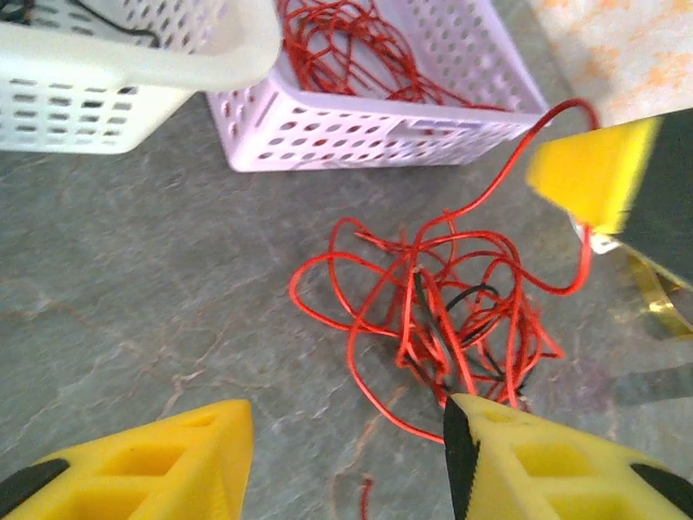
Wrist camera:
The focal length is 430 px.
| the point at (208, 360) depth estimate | 21cm. |
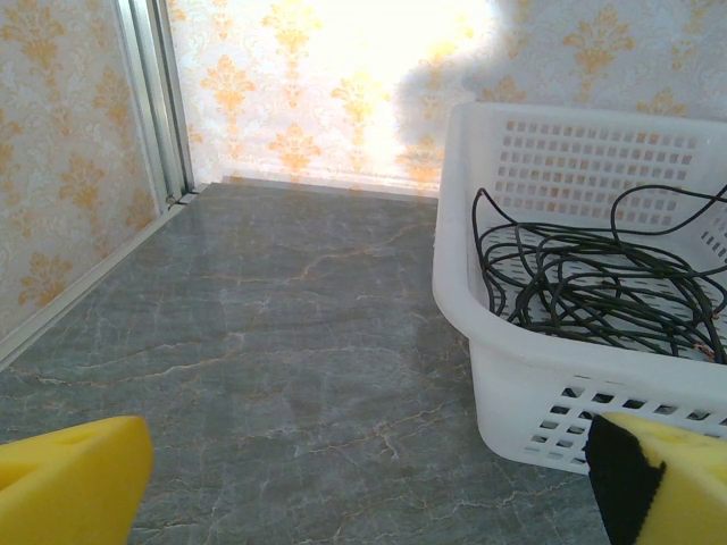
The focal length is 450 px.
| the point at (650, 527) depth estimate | 7cm. |
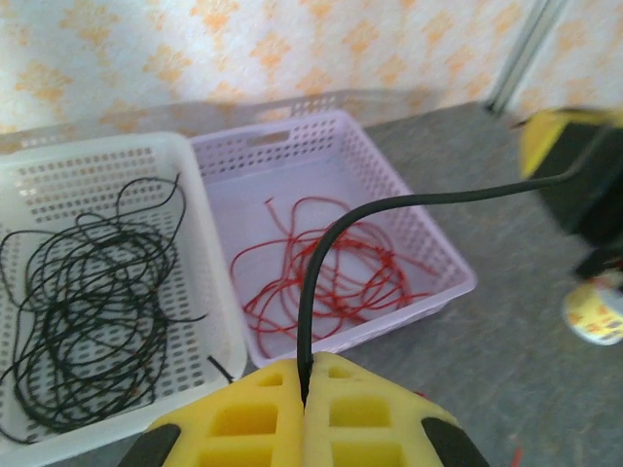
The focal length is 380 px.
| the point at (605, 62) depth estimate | 60cm. |
